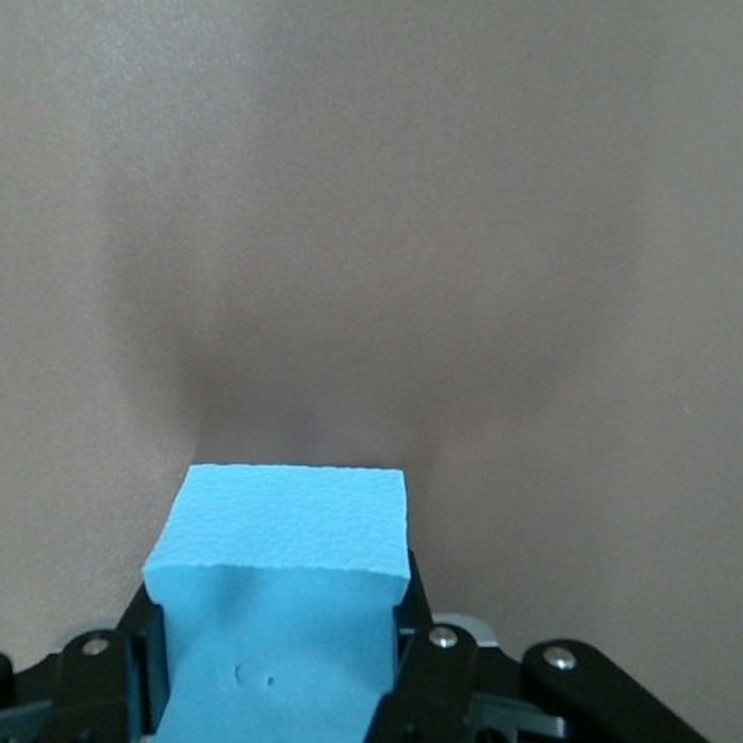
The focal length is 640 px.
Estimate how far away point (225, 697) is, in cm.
13.5
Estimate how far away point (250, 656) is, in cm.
13.4
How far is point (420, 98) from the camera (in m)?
0.167
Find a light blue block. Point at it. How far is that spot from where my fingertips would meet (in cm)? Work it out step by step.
Where the fingertips would meet: pixel (285, 582), depth ≈ 16.4 cm
Light blue block: pixel (278, 565), depth ≈ 13.3 cm
Ahead = object depth - fingertip depth = 13.3 - 16.4 = -3.1 cm
Right of the fingertips ≈ 0.1 cm
Down from the fingertips ≈ -1.5 cm
Total distance = sqrt(ahead^2 + right^2 + down^2) = sqrt((-3.1)^2 + 0.1^2 + (-1.5)^2) = 3.4 cm
